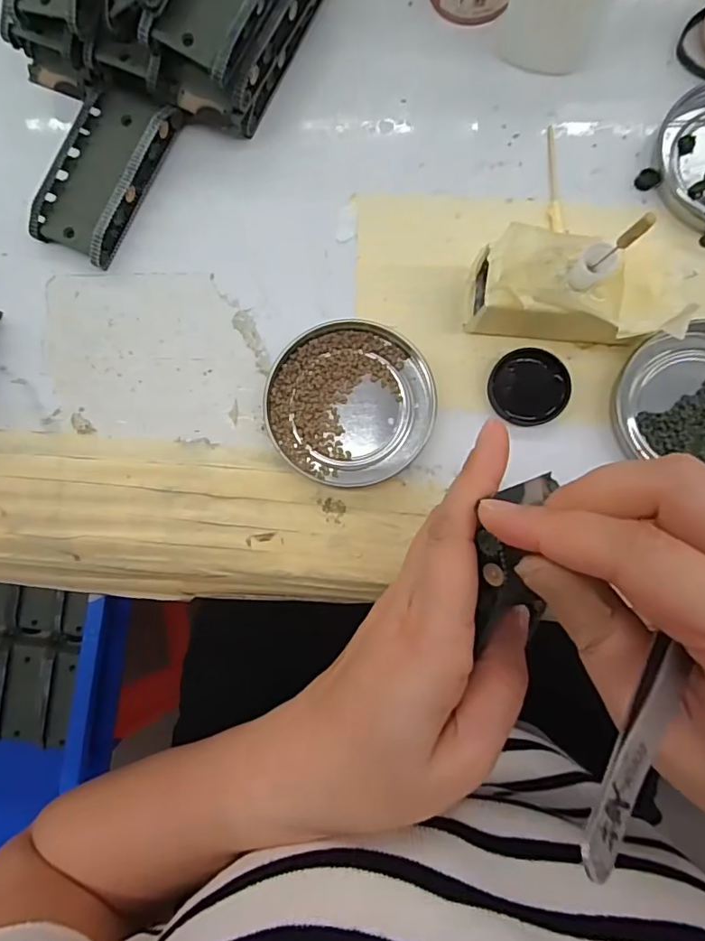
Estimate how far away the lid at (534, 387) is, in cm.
25.0
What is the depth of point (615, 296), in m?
0.213
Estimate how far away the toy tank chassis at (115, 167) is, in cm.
27.6
